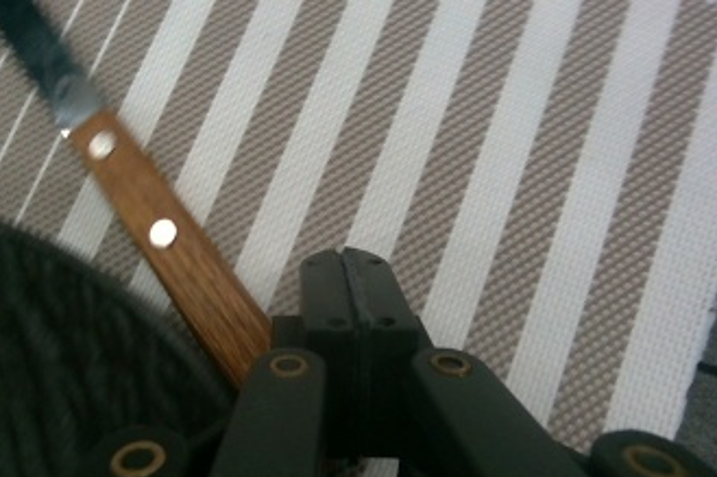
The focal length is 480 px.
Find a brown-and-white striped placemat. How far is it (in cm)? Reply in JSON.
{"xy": [502, 140], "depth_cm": 11.5}
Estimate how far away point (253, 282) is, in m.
0.113
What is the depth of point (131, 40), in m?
0.127
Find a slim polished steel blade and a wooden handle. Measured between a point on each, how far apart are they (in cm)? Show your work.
Slim polished steel blade: at (31, 35), depth ≈ 12.7 cm
Wooden handle: at (223, 316), depth ≈ 9.6 cm
Difference across the image ≈ 9.2 cm
Depth difference = 12.7 - 9.6 = 3.1 cm
Straight-line distance = √(difference across the image² + depth difference²) = √(9.2² + 3.1²) = 9.7 cm
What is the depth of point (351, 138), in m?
0.118
